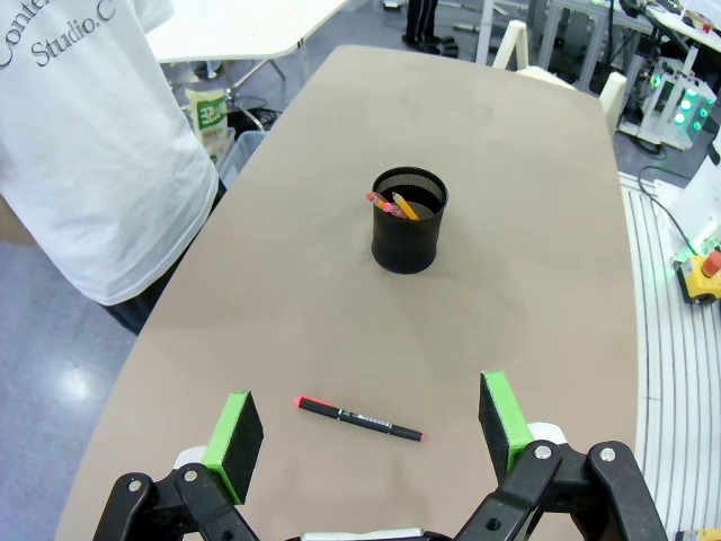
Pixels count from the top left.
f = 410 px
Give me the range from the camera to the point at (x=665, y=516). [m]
0.414 m.
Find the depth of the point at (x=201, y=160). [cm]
That's 67.7 cm.
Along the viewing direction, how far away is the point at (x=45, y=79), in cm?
It's 33.7 cm away.
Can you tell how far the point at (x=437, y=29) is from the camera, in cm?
About 285.1 cm.
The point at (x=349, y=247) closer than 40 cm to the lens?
No.
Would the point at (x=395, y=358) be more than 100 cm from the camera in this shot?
No.
